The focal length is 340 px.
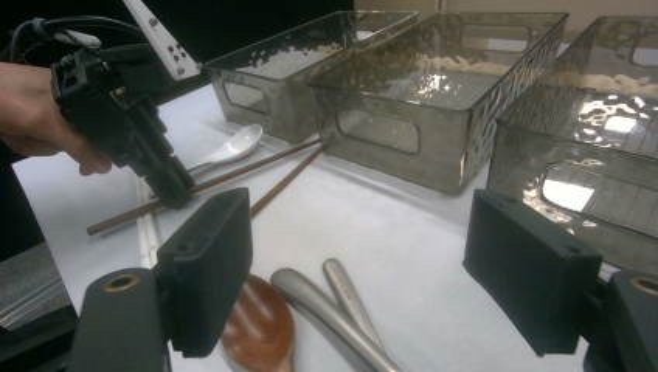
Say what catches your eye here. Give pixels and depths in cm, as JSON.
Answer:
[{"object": "wooden spoon", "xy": [259, 326], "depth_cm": 18.6}]

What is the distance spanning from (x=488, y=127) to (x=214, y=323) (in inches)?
10.05

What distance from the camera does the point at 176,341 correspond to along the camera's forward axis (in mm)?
66

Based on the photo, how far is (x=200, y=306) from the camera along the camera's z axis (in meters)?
0.064

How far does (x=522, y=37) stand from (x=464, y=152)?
0.860 feet

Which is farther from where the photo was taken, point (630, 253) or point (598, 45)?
point (598, 45)

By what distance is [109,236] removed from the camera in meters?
0.299

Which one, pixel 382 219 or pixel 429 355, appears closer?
pixel 429 355

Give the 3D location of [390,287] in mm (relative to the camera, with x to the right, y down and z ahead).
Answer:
(39, 65, 215)

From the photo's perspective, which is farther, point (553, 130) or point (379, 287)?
point (553, 130)

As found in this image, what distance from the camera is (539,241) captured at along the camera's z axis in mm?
73

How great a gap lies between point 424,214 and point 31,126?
0.975 feet

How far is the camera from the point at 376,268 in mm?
229

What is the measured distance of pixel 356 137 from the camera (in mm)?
301

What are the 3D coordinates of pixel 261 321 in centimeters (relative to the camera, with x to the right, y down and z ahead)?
(-3.7, 7.6, 18.8)

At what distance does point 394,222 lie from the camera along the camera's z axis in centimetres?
26.1

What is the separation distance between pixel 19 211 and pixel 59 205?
3.393 ft

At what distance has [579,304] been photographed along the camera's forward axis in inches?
2.70
